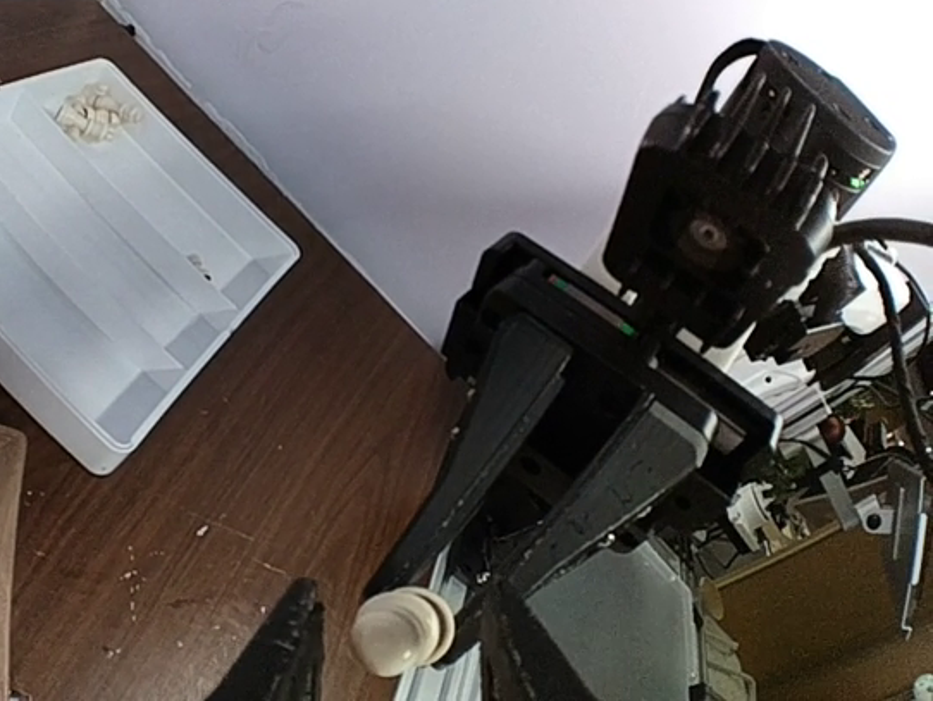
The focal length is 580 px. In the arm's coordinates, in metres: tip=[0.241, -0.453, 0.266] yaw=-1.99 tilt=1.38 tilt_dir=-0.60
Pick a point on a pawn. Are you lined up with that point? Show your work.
Pawn: pixel (403, 631)
Spot straight below the gripper: (70, 698)
Offset right in the picture: about 0.008 m
Offset up in the picture: about -0.001 m
Picture right, in the arm's axes = (cos(yaw), sin(yaw)) = (cos(-1.99), sin(-1.99)) = (-0.407, -0.913)
Picture up, in the arm's axes = (-sin(yaw), cos(yaw)) = (0.913, -0.407)
Move = offset right * picture right + offset up * picture up = 0.008 * (-0.407, -0.913) + (-0.001) * (0.913, -0.407) = (-0.004, -0.007) m
New position = tip + move = (0.241, -0.453) + (-0.004, -0.007) = (0.237, -0.460) m
Distance to move = sqrt((-0.004)^2 + (-0.007)^2) = 0.008 m
Lined up (within 0.02 m)? 0.008 < 0.02, so yes
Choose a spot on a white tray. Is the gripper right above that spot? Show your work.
White tray: pixel (47, 243)
Spot straight below the gripper: (70, 698)
Offset right in the picture: about -0.128 m
Offset up in the picture: about 0.266 m
Picture right, in the arm's axes = (cos(yaw), sin(yaw)) = (cos(-1.99), sin(-1.99)) = (-0.407, -0.913)
Picture up, in the arm's axes = (-sin(yaw), cos(yaw)) = (0.913, -0.407)
Move = offset right * picture right + offset up * picture up = -0.128 * (-0.407, -0.913) + 0.266 * (0.913, -0.407) = (0.295, 0.009) m
New position = tip + move = (0.241, -0.453) + (0.295, 0.009) = (0.536, -0.444) m
Distance to move = sqrt(0.295^2 + 0.009^2) = 0.295 m
Lined up (within 0.02 m)? 0.295 >= 0.02, so no
